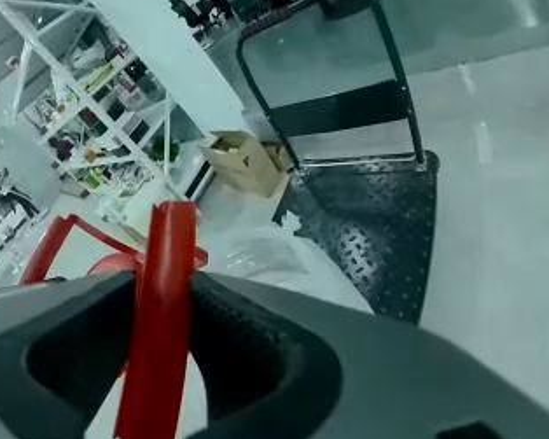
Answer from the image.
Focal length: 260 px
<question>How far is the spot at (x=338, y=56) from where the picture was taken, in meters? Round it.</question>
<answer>1.57 m</answer>
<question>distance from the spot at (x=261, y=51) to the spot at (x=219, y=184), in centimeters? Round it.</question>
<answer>151 cm</answer>
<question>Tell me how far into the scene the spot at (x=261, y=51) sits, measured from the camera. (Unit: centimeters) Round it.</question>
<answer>230 cm</answer>
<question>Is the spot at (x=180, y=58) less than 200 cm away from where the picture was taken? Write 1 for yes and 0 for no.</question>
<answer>1</answer>
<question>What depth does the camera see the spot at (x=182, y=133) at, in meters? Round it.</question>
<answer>2.09 m</answer>
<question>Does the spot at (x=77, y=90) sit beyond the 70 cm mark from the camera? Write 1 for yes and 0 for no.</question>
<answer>1</answer>
